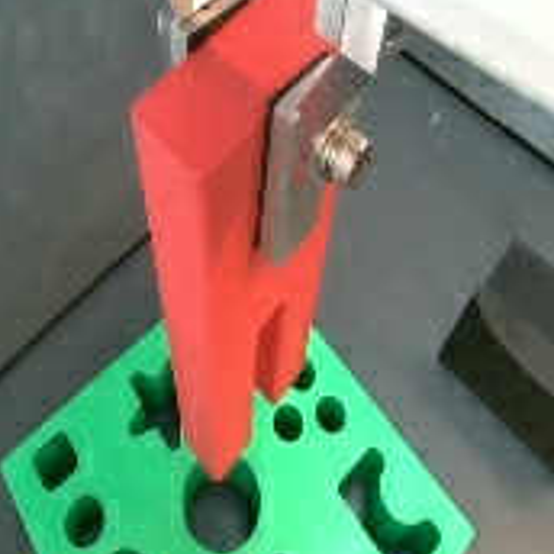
1. For this image, determine the depth of the spot at (120,536). Roughly is fine.
313 mm
2. At which pixel can you see a green board, and how far away, in mm?
(69,526), 320 mm
